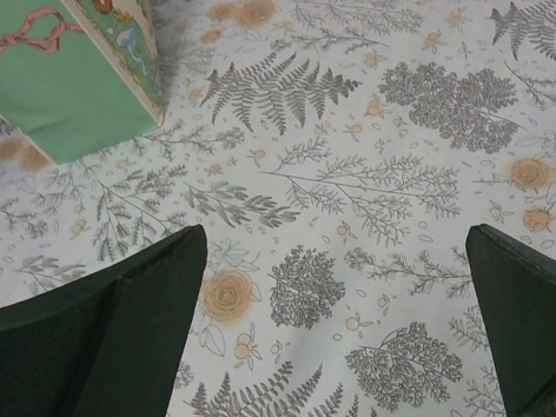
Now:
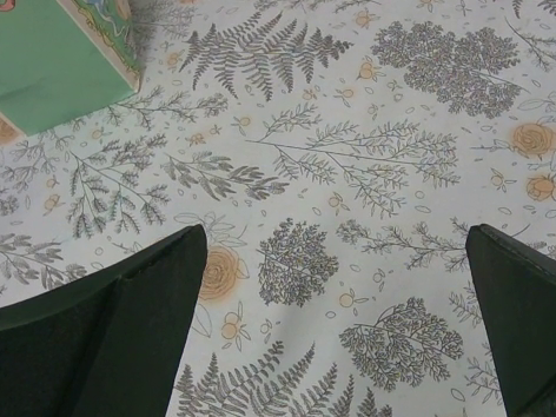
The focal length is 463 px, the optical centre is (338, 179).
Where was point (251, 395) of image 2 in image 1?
[261, 412]
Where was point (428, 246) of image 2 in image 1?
[430, 273]
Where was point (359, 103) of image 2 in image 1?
[367, 138]
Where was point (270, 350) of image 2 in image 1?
[280, 370]
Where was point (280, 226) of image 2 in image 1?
[292, 253]
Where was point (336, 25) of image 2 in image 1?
[346, 65]
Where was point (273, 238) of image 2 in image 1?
[285, 264]
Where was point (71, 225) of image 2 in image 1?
[95, 249]
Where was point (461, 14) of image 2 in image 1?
[462, 56]
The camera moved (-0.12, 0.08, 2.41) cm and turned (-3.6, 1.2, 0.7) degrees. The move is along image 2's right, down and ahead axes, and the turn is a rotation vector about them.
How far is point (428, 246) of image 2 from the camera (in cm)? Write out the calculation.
In image 1: (430, 273)
Lens distortion: small
Corrected for the turn = (430, 273) rotated by (3.6, -1.2, -0.7) degrees = (420, 242)
Shift in x = 420 - 428 = -8 px, too small to triangulate
Estimated depth: about 31.5 cm
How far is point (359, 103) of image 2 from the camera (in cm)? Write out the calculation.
In image 1: (367, 138)
Lens distortion: small
Corrected for the turn = (367, 138) rotated by (3.6, -1.2, -0.7) degrees = (357, 108)
Shift in y = 108 - 103 = 5 px, too small to triangulate
Estimated depth: about 37.4 cm
